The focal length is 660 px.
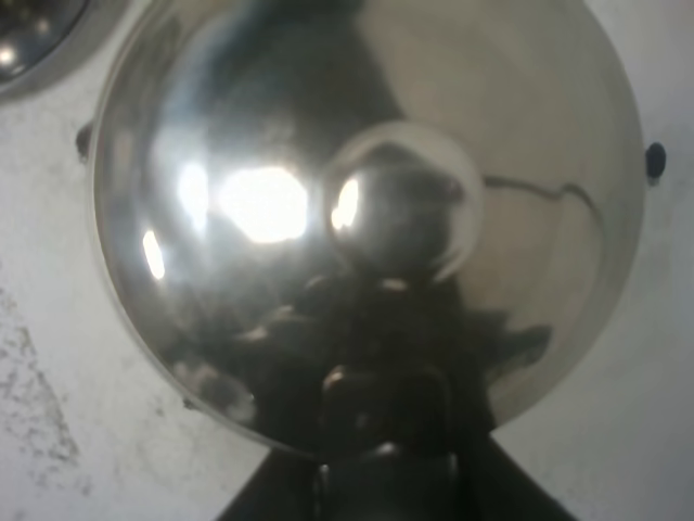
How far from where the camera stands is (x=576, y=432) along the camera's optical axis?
0.658 ft

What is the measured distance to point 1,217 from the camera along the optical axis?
16.7 cm

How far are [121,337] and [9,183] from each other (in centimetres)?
4.7

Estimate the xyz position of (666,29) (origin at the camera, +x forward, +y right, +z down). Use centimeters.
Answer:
(19.5, 9.3, -6.8)

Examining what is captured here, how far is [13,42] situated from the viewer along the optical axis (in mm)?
166

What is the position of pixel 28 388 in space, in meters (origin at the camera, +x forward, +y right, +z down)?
(0.171, -0.082, 0.032)

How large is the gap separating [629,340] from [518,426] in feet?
0.141

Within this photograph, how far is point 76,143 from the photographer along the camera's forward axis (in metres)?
0.169

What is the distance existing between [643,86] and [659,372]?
8.6 cm

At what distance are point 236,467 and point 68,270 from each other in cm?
6.9

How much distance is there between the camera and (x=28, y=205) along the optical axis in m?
0.167

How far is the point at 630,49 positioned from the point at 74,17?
15.3 cm

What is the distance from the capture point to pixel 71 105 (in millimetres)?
168

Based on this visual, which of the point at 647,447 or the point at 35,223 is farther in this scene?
the point at 647,447

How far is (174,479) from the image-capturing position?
0.180 meters

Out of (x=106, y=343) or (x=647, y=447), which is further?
(x=647, y=447)

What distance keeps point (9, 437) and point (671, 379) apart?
19.0cm

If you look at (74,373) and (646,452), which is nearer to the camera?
(74,373)

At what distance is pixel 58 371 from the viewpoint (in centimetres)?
17.2

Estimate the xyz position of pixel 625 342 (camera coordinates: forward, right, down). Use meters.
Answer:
(0.201, 0.083, 0.024)

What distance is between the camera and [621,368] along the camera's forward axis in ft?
0.663
